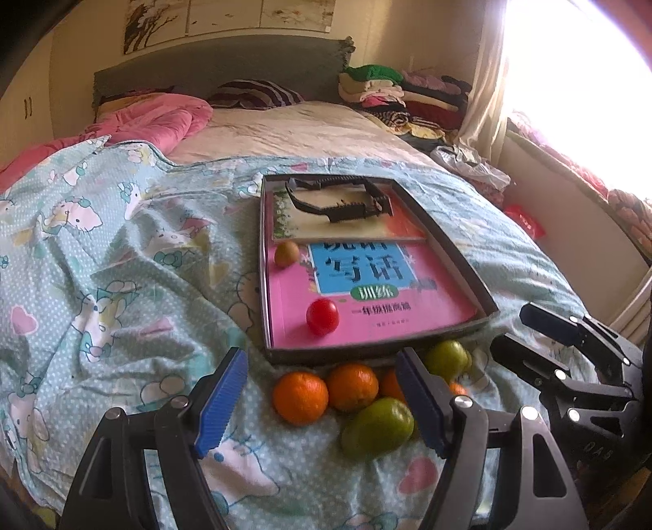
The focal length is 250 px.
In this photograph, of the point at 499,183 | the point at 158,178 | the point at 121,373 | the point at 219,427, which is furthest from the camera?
the point at 499,183

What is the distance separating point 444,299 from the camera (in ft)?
0.836

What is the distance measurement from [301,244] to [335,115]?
1123 millimetres

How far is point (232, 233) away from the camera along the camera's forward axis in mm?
281

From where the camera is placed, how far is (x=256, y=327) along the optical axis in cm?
19.7

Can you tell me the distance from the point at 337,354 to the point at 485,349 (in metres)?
0.168

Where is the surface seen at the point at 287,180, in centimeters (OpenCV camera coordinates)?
(-5.3, -15.4, 34.4)

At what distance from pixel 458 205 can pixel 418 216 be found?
0.183m

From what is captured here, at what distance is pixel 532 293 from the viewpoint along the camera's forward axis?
0.293m

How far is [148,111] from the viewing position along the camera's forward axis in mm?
784

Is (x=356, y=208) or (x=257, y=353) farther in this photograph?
(x=356, y=208)

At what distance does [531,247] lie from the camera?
377 millimetres

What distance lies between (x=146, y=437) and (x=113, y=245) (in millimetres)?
313

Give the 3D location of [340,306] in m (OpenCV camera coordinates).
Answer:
(0.015, 0.020, 0.235)

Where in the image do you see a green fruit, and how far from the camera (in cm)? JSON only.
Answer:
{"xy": [377, 426], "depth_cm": 14.1}

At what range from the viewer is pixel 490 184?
45.26 inches

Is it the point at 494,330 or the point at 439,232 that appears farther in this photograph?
the point at 439,232

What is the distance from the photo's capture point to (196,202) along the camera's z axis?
334mm

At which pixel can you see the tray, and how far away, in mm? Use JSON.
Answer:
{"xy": [477, 293], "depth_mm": 241}
